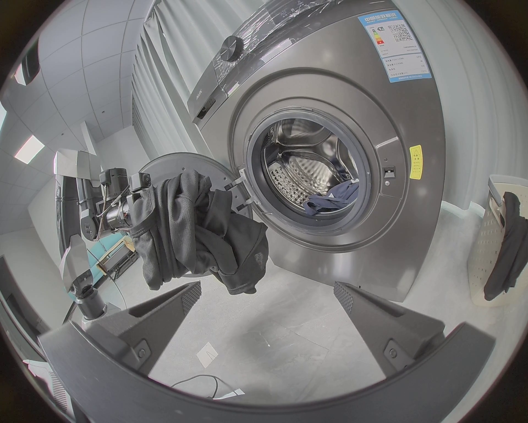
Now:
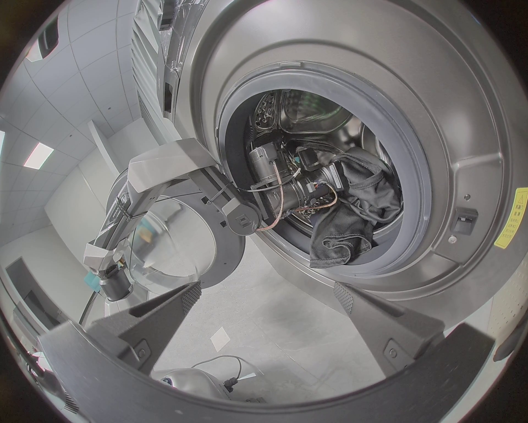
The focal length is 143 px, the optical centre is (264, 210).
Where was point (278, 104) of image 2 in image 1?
[277, 124]
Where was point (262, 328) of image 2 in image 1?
[264, 312]
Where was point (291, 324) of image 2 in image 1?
[291, 303]
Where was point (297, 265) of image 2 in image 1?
[294, 240]
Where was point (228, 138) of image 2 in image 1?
[255, 146]
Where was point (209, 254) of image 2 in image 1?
hidden
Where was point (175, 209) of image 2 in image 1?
hidden
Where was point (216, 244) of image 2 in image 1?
hidden
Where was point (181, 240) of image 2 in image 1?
hidden
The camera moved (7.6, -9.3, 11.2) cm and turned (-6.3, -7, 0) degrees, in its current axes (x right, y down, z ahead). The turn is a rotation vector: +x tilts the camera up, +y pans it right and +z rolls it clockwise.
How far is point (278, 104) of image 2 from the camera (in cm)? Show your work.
In image 1: (277, 124)
Lens distortion: too large to triangulate
Depth by eye ≈ 40.3 cm
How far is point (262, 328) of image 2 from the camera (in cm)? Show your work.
In image 1: (264, 312)
Lens distortion: too large to triangulate
Depth by eye ≈ 47.4 cm
